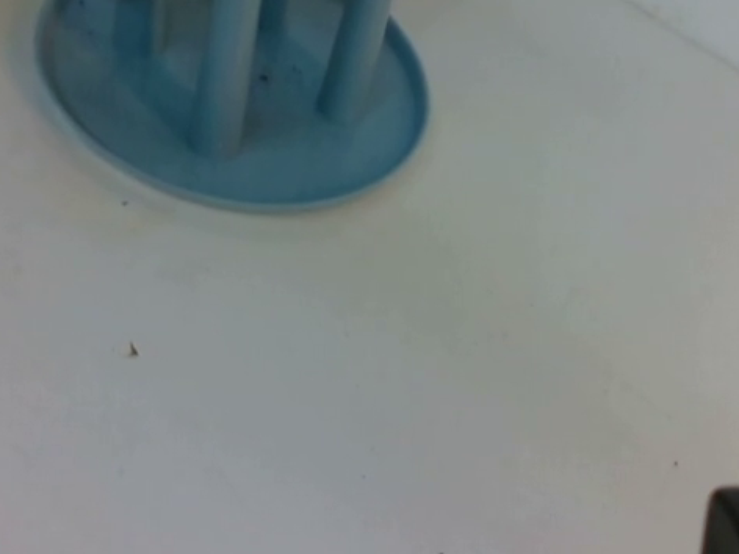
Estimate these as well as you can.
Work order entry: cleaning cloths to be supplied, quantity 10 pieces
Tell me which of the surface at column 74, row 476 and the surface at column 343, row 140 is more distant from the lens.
the surface at column 343, row 140
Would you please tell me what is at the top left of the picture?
It is a blue stand-like object with a round base and several posts.
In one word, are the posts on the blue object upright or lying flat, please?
Upright
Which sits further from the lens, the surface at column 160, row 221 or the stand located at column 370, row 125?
the stand located at column 370, row 125
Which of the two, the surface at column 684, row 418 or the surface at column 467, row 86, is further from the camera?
the surface at column 467, row 86
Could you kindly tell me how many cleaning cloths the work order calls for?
10 pieces
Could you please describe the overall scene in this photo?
A blue object with a round, rimmed base and several upright posts stands on a pale, mostly bare surface. A few small dark specks are scattered across the surface. Part of a dark object shows at the lower right edge.
